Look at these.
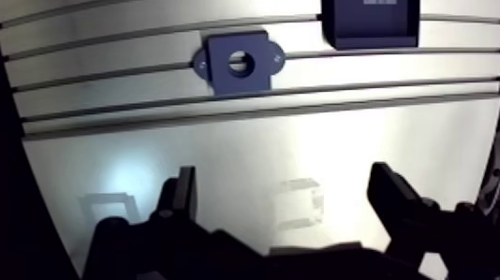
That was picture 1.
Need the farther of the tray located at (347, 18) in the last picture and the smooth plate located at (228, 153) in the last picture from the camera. That's the smooth plate.
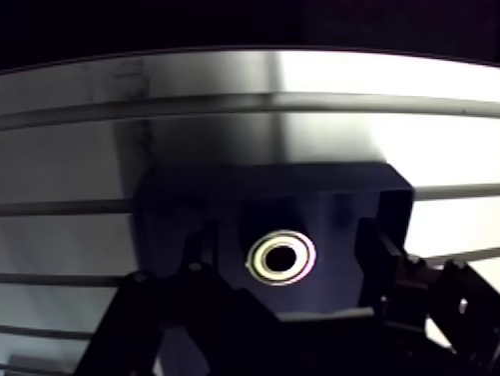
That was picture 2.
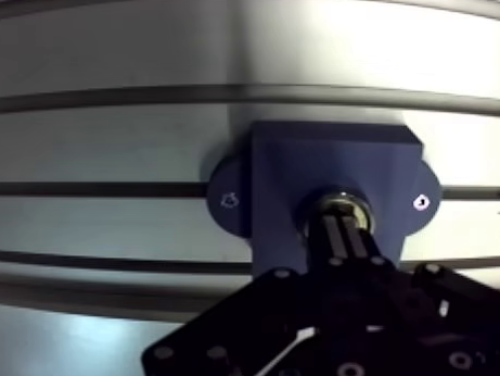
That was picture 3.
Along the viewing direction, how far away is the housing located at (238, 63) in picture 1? Estimated at 0.463 m.
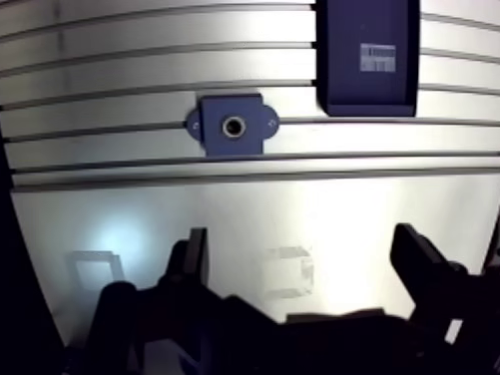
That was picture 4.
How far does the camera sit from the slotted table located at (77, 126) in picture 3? 0.196 m or so.
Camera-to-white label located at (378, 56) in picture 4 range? About 0.462 m.
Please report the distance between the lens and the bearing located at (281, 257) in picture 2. About 0.189 m from the camera.
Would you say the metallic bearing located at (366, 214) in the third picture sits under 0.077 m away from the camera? Nope.
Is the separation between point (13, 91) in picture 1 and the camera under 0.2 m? Nope.
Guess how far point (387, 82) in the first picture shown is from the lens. Around 0.502 m.
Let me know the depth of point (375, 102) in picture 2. 0.180 m or so.
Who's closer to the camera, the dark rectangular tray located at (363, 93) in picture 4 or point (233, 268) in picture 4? The dark rectangular tray located at (363, 93) in picture 4 sits closer.
